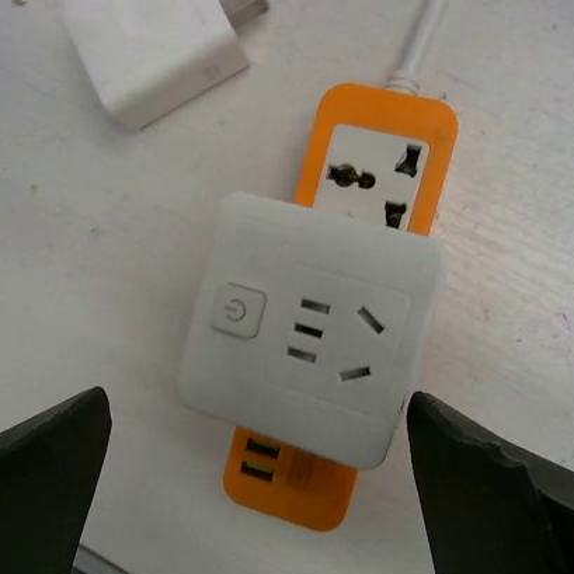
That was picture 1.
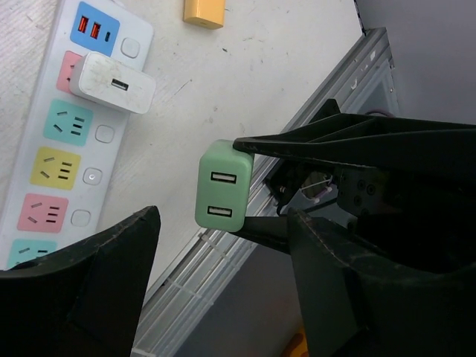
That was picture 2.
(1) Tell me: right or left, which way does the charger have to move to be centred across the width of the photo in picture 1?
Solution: right
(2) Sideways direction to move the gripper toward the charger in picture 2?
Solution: left
